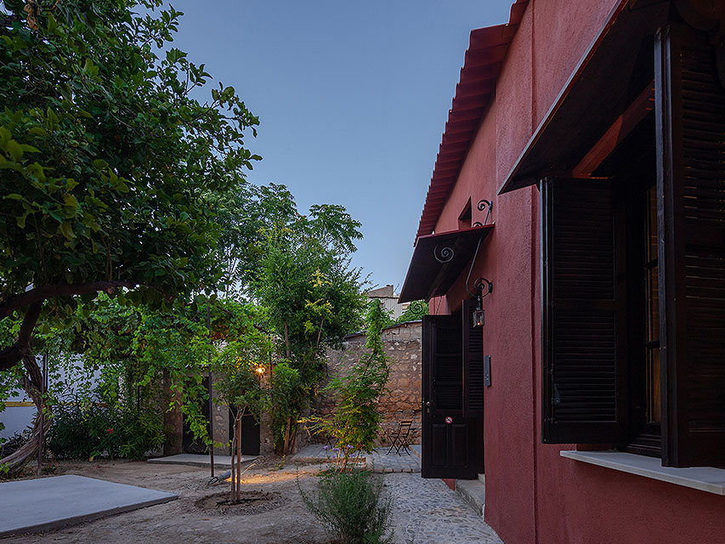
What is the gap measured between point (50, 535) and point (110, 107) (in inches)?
211

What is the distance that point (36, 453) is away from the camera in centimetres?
1059

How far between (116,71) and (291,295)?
954 cm

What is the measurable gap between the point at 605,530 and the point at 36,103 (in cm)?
398

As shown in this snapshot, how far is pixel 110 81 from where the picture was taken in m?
3.30

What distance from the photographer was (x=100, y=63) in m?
3.35

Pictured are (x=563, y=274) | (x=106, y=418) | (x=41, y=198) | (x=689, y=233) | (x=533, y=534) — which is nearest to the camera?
(x=689, y=233)

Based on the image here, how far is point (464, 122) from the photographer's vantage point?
22.4ft

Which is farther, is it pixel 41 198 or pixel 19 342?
pixel 19 342

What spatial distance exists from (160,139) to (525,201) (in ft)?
9.51

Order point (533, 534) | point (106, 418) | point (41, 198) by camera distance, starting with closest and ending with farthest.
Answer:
point (41, 198) → point (533, 534) → point (106, 418)

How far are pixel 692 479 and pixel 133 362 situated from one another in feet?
42.7

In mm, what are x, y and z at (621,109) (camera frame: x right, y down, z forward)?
(1327, -834, 2758)

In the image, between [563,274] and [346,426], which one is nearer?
[563,274]

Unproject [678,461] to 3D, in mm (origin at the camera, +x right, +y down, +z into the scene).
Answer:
(1083, 652, 1852)

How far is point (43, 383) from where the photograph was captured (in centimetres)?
1032

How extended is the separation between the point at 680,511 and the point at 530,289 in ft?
7.33

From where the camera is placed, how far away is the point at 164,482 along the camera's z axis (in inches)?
387

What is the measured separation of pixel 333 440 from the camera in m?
13.0

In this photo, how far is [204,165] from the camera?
12.7ft

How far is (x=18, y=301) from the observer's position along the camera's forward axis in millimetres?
3134

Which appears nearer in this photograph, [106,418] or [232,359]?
[232,359]

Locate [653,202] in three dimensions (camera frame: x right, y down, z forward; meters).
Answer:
(1.58, -0.38, 2.94)
